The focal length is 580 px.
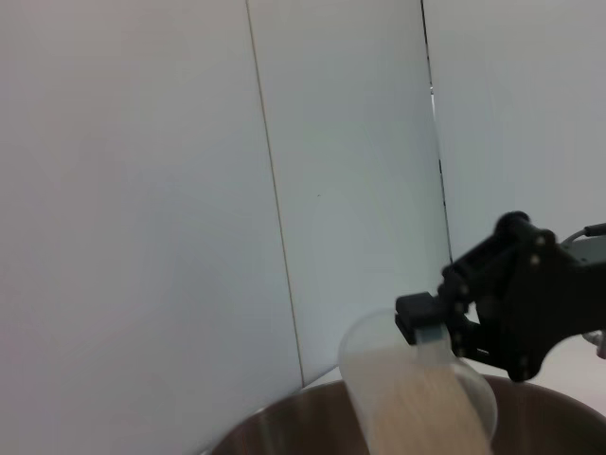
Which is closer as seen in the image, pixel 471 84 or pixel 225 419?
pixel 225 419

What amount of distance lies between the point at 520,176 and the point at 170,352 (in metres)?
0.555

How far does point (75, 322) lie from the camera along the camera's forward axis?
1.453ft

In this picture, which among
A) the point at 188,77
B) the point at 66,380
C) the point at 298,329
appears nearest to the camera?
the point at 66,380

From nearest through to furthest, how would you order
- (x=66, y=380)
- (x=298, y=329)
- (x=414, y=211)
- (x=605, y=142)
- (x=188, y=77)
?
(x=66, y=380), (x=188, y=77), (x=298, y=329), (x=605, y=142), (x=414, y=211)

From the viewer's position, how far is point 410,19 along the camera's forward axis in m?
0.847

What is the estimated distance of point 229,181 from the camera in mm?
569

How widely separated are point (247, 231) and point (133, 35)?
0.690ft

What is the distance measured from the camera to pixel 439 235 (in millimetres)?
896

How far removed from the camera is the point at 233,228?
1.872 ft

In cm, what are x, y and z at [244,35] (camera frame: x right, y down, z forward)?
(-5.3, -19.9, 59.2)

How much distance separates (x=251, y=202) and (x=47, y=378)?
25.4 centimetres

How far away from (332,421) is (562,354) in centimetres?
33.8

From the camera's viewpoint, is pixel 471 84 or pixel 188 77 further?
pixel 471 84

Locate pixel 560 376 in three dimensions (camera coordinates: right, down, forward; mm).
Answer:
(250, 139, 553)

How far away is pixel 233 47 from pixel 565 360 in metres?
0.461

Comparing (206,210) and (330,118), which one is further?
(330,118)

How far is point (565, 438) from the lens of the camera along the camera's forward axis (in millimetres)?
323

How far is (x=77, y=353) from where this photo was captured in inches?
17.45

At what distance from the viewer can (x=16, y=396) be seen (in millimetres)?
408

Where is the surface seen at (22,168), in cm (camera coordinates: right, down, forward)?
(-19.6, -4.4, 41.6)

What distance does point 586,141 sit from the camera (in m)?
0.749

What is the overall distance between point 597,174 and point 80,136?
0.628 m
